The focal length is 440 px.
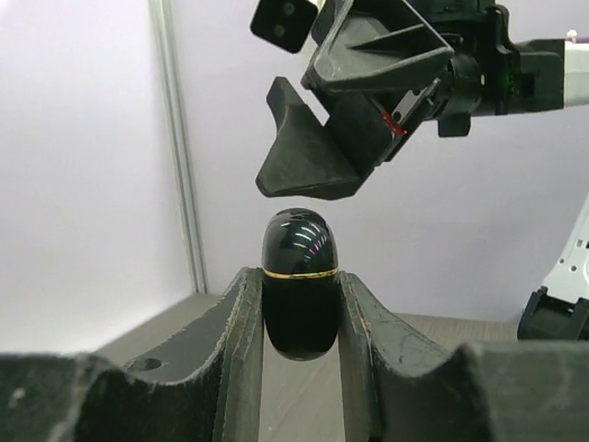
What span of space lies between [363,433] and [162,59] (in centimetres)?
103.8

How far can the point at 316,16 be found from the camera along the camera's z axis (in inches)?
12.36

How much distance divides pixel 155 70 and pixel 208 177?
0.842 feet

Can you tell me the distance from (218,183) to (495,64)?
0.767 m

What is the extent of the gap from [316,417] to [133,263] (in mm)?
548

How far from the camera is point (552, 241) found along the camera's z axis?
735 mm

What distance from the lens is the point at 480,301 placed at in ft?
2.633

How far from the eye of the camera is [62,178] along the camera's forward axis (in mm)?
789

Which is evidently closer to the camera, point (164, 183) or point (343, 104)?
point (343, 104)

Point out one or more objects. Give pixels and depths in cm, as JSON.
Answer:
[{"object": "black charging case", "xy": [300, 281], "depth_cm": 11.8}]

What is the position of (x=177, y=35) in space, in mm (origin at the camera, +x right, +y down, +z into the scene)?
(-257, -407, 980)

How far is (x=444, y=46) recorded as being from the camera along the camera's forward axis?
218mm

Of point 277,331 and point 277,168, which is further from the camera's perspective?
point 277,168

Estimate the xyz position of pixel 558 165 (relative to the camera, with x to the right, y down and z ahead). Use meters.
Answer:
(0.436, -0.091, 0.708)

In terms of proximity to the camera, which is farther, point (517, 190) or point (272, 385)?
point (517, 190)

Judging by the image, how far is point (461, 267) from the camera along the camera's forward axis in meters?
0.806

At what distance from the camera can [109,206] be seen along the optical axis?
0.878 m

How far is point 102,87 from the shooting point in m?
0.858
